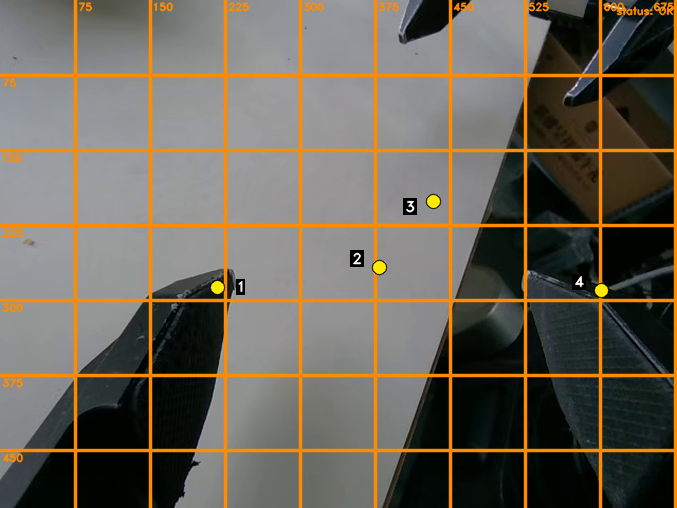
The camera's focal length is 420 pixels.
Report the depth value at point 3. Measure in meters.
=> 0.201 m.
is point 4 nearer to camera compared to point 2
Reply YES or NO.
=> YES.
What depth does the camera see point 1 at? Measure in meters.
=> 0.088 m.
